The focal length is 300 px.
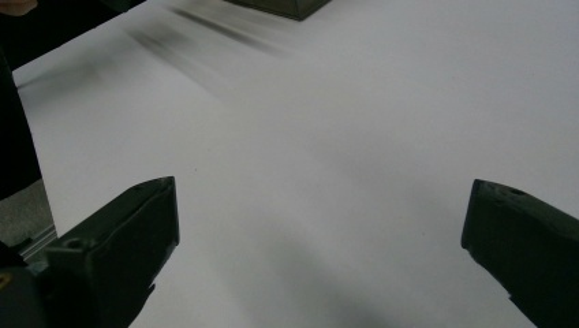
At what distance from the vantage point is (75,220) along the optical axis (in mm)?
215

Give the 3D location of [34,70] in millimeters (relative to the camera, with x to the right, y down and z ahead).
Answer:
(-375, -138, 435)

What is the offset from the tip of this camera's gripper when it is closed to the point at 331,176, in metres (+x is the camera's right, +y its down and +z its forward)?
(0.016, 0.001, 0.066)

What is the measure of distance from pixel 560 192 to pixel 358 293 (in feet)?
0.344

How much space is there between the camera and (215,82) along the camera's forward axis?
0.280 meters

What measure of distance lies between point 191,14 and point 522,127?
0.399 meters

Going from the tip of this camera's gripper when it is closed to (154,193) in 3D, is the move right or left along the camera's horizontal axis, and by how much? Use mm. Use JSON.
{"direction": "left", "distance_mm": 43}

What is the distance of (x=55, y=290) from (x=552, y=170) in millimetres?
195

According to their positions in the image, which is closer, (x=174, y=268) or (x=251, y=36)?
(x=174, y=268)

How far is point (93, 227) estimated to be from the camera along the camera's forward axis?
0.061 m

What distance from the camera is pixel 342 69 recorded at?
0.239 meters

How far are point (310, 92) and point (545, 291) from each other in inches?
7.51

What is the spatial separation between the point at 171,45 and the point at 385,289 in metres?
0.354

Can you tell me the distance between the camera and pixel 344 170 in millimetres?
178

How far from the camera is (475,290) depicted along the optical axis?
123 mm

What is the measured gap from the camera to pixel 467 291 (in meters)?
0.123

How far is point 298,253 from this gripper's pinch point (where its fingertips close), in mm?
59

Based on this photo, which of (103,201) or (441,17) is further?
(441,17)

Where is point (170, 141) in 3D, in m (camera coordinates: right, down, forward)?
(-0.098, -0.018, 0.244)

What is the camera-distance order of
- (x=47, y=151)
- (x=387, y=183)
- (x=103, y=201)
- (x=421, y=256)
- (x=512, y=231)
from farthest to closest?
(x=47, y=151) → (x=103, y=201) → (x=387, y=183) → (x=421, y=256) → (x=512, y=231)

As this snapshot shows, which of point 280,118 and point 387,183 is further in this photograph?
point 280,118

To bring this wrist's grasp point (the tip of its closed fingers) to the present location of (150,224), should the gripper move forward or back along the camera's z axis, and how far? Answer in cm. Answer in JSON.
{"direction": "back", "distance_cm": 4.0}

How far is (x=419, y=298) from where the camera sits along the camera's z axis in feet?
0.417

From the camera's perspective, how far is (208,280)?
0.524 feet

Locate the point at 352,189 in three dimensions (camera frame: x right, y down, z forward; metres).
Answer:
(0.036, 0.014, 0.169)

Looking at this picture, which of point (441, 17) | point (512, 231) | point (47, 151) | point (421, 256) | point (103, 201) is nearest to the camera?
point (512, 231)

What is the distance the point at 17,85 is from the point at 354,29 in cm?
46.7
